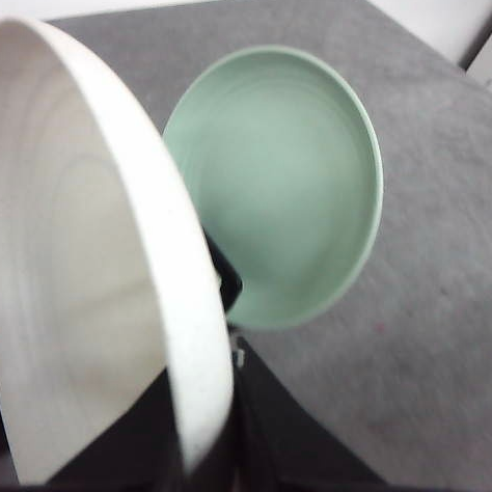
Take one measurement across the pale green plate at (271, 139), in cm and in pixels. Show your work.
Actual size ≈ 19.3 cm
Edges: (239, 51), (329, 304)
Size in the image = √((329 - 239)² + (304 - 51)²) = 269 px
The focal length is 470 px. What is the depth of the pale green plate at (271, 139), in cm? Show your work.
Distance = focal length × actual size / size in the image = 470 × 19.3 / 269 = 33.7 cm
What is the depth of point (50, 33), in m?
0.113
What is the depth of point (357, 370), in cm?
38.9
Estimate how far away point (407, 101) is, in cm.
65.6
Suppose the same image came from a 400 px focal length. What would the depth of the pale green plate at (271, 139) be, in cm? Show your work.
Distance = focal length × actual size / size in the image = 400 × 19.3 / 269 = 28.7 cm
